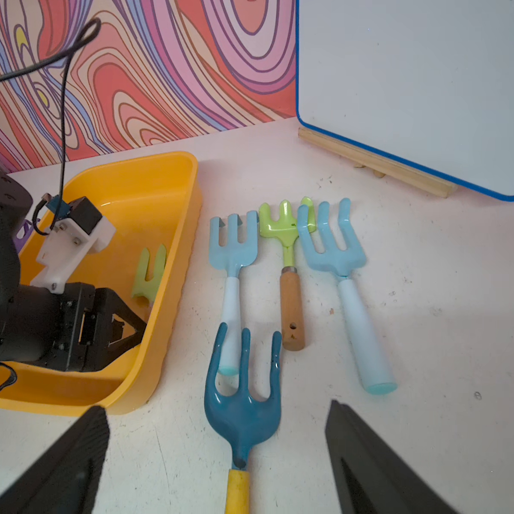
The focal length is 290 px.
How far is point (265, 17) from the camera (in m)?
0.469
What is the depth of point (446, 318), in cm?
27.5
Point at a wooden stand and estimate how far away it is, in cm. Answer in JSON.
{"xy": [436, 186], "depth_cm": 31.3}
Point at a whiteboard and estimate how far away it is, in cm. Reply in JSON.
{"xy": [464, 88], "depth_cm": 26.1}
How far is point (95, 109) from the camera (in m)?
0.641
